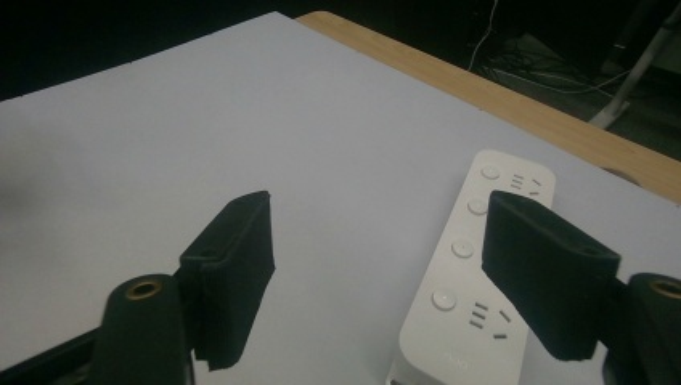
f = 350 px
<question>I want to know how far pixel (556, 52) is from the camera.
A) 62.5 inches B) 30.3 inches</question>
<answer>A</answer>
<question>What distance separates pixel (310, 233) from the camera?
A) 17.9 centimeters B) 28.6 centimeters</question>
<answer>B</answer>
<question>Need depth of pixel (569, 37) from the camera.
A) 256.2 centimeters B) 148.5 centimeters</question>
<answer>B</answer>
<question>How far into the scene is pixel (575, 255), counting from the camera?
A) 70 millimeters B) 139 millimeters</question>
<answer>A</answer>
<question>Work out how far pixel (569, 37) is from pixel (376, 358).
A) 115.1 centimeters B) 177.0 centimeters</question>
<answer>B</answer>
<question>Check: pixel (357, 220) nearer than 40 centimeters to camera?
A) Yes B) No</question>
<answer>A</answer>
